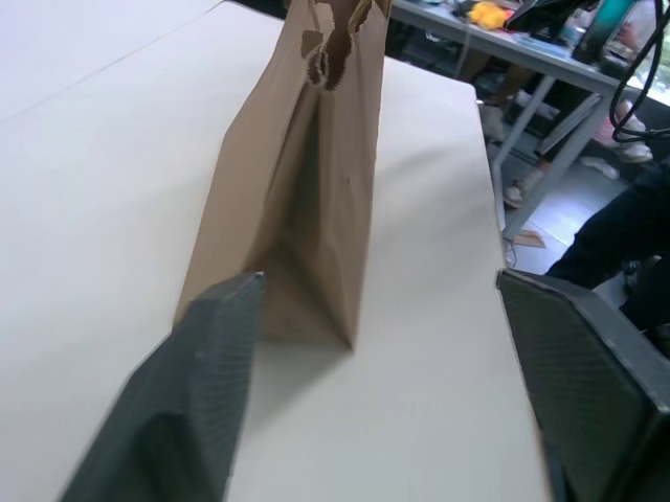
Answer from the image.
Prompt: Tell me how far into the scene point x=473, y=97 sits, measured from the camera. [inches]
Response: 25.7

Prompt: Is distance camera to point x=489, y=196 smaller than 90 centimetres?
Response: Yes.

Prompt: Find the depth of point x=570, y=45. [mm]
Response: 1032

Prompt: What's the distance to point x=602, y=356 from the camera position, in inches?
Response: 2.5

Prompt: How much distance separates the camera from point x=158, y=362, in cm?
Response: 6.4

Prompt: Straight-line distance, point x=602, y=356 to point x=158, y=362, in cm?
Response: 7.0

